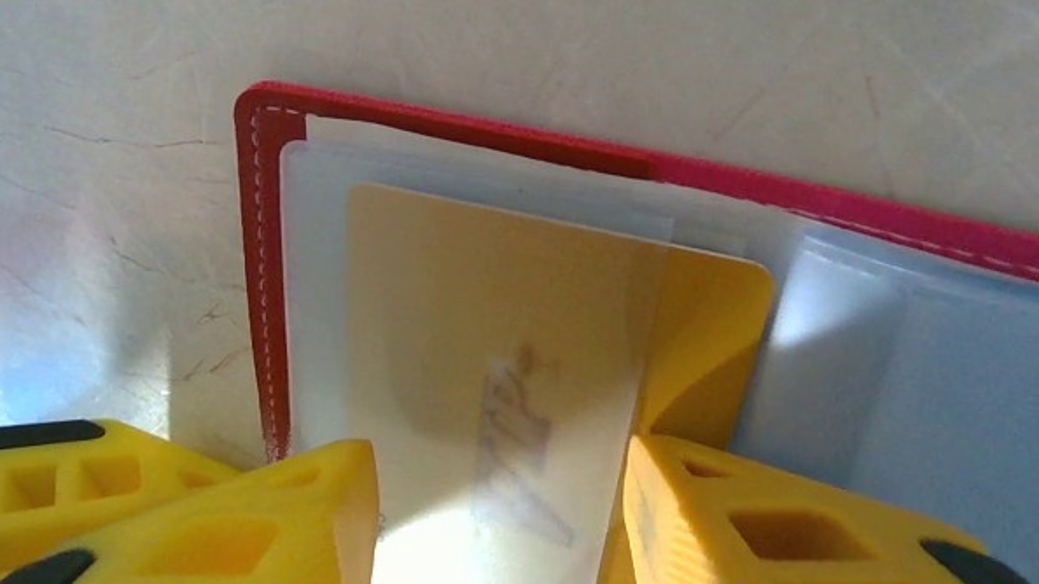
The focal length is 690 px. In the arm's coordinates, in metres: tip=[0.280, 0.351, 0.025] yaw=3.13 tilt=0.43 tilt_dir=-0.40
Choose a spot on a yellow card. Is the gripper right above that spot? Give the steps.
Yellow card: pixel (515, 355)
Where the gripper would land: (516, 449)
Gap right in the picture ≈ 0.000 m
Gap up in the picture ≈ 0.015 m
Picture right, in the arm's axes = (cos(yaw), sin(yaw)) = (cos(3.13), sin(3.13)) = (-1.000, 0.012)
Picture up, in the arm's axes = (-sin(yaw), cos(yaw)) = (-0.012, -1.000)
Move = gap right × picture right + gap up × picture up = 0.000 × (-1.000, 0.012) + 0.015 × (-0.012, -1.000) = (0.000, -0.015) m
Target = tip + move = (0.280, 0.351) + (0.000, -0.015) = (0.280, 0.336) m
Distance to move = √(0.000² + (-0.015)²) = 0.015 m
Lined up (within 0.02 m)? 0.015 < 0.02, so yes
